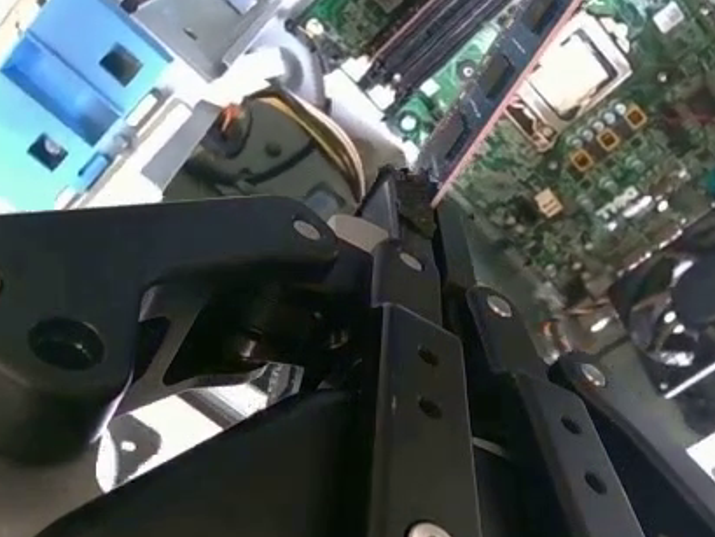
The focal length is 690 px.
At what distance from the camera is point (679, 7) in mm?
348

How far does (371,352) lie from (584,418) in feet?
0.099

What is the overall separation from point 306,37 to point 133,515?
339 millimetres

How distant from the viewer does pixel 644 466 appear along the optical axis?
98 mm

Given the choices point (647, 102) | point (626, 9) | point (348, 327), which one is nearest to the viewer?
point (348, 327)

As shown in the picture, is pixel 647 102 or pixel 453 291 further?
pixel 647 102

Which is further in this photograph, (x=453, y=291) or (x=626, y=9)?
(x=626, y=9)

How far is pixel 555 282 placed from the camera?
0.434 m

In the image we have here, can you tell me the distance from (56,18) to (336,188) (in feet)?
0.719

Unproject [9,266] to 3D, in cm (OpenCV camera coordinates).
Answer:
(-3.7, 0.0, 7.5)

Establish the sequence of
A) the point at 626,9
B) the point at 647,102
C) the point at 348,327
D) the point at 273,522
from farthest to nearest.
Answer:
the point at 647,102, the point at 626,9, the point at 348,327, the point at 273,522

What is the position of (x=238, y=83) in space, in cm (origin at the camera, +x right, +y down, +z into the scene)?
(-4.5, -7.1, 26.6)

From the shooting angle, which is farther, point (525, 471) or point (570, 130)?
point (570, 130)

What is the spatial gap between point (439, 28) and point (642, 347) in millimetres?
189

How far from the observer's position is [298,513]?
70mm

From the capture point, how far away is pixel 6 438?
0.219ft

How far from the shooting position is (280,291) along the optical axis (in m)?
0.105

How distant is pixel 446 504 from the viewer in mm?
69

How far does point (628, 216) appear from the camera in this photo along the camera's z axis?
408 millimetres

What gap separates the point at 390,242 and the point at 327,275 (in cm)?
2.1

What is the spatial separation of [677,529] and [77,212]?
0.291ft

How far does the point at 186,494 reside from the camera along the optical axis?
0.066 metres

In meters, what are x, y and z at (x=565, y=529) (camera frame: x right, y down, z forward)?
(0.022, 0.028, 0.073)
